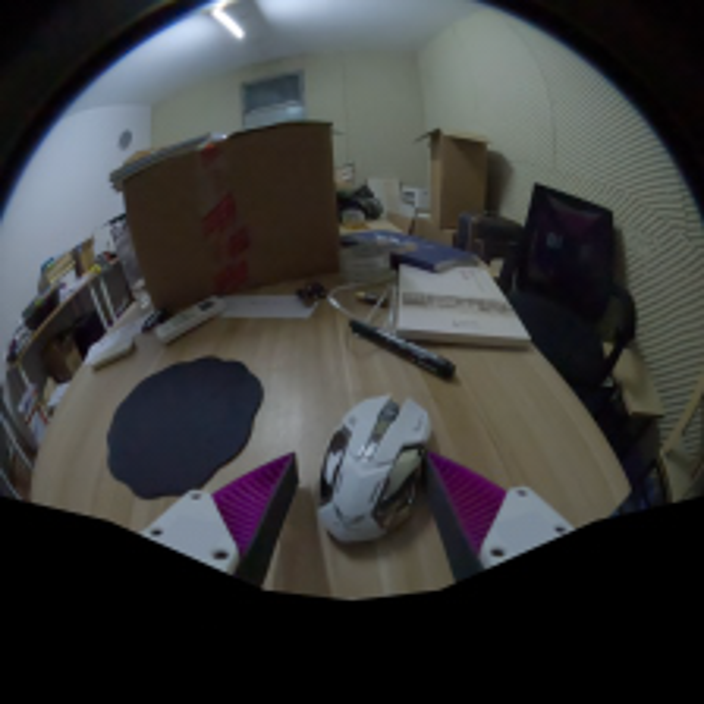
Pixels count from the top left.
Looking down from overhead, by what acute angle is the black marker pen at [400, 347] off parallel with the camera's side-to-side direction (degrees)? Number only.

45

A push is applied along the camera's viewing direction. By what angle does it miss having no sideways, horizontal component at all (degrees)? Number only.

52

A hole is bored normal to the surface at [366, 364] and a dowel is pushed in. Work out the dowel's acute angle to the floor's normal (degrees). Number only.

0

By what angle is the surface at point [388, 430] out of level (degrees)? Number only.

14

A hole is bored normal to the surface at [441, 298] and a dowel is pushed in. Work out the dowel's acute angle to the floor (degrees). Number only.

89

